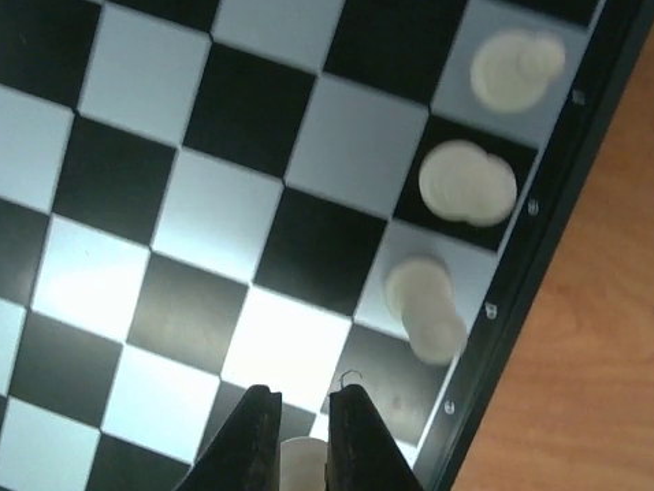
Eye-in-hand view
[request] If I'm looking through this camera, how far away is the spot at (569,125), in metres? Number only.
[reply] 0.146
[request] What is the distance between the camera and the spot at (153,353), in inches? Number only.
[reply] 6.4
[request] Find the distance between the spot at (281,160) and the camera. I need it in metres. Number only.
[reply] 0.150
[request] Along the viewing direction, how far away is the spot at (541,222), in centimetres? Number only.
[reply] 15.1
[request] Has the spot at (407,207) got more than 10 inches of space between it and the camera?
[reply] No.
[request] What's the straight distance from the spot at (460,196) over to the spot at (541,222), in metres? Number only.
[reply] 0.024
